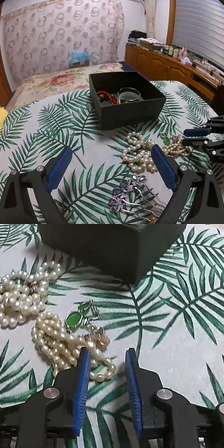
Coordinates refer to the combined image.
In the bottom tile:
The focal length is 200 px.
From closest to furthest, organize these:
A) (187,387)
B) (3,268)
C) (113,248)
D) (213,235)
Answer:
(187,387) → (113,248) → (3,268) → (213,235)

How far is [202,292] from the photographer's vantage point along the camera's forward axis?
169 millimetres

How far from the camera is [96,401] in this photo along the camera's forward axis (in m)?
0.12

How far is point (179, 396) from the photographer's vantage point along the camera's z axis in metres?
0.08

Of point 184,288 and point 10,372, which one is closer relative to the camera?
point 10,372

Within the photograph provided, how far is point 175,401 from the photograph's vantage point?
0.08 metres

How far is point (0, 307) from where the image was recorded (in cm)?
15.3

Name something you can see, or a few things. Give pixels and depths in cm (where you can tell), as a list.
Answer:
- black box [115,236]: 14.0 cm
- small-pearl strand [59,342]
- round-pearl necklace [22,296]
- green pendant [74,319]: 15.5 cm

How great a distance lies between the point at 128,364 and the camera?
10.9cm

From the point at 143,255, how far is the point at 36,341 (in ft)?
0.35

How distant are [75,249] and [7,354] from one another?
116mm

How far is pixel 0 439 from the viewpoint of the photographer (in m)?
0.07

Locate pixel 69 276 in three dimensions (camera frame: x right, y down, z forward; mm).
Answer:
(-40, -55, 182)

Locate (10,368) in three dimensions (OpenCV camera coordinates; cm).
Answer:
(-7.3, 2.6, 13.5)

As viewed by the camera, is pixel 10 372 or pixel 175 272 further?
pixel 175 272

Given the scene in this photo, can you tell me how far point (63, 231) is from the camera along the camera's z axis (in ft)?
0.56

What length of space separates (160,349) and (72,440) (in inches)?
3.32

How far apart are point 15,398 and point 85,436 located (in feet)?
0.18
